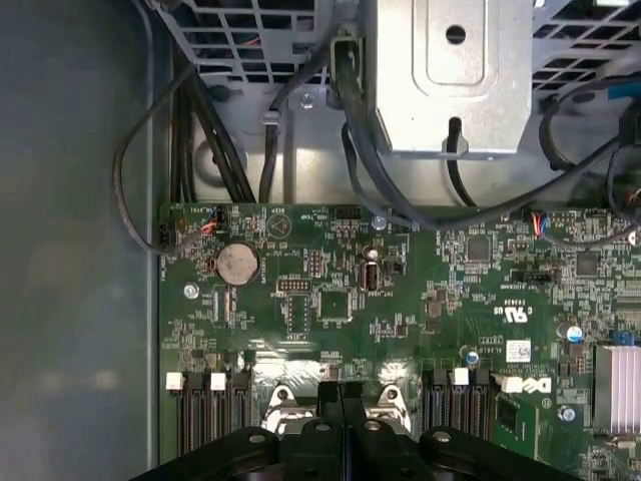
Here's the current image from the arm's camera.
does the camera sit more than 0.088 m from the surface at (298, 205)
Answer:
Yes
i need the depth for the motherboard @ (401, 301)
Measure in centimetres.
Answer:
20.2 cm
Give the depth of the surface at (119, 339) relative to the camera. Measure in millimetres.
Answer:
162 mm
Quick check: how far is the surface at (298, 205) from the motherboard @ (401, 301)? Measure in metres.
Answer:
0.071 m
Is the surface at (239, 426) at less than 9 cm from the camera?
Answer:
No
